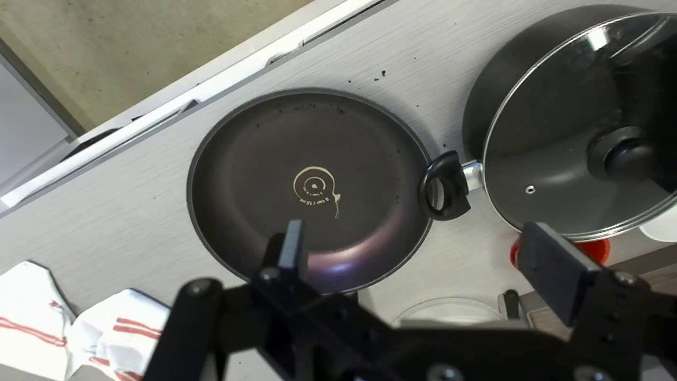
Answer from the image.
Query: Would you say the point at <342, 79> lies more than 30cm from where the camera is? Format: JSON
Result: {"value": true}
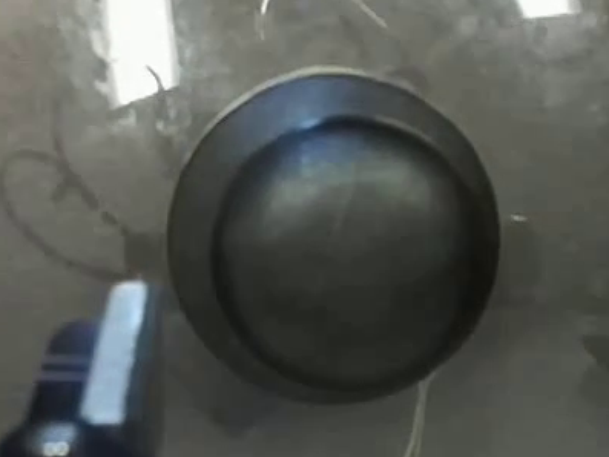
Query: Would you say the point at <2, 141> lies more than 30cm from where the camera is? Format: JSON
Result: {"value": false}
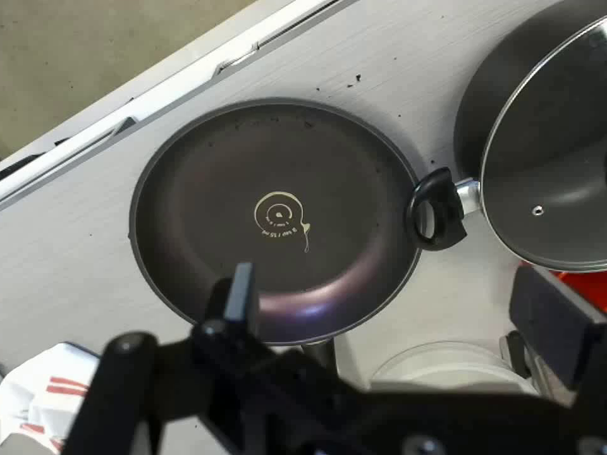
Query: Would you say the point at <219, 261> lies more than 120cm from where the camera is? Format: JSON
Result: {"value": false}
